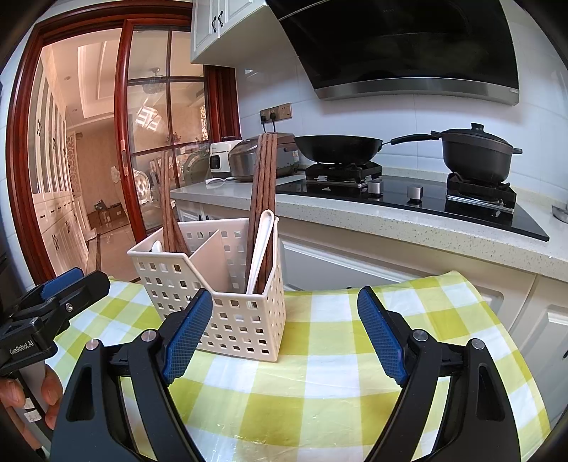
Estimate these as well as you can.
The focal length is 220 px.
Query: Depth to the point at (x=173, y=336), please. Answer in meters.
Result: ~0.072 m
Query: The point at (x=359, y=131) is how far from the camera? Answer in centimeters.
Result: ~89.5 cm
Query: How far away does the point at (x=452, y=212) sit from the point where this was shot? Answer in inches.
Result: ~13.9 in
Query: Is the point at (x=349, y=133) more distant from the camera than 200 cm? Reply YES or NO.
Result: NO
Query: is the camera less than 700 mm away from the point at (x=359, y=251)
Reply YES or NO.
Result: YES
